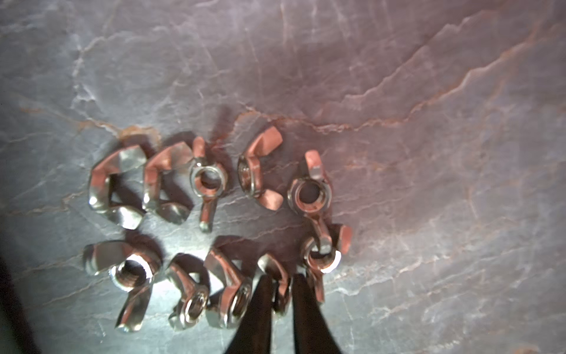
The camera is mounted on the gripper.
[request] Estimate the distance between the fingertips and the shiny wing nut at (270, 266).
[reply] 0.4 inches
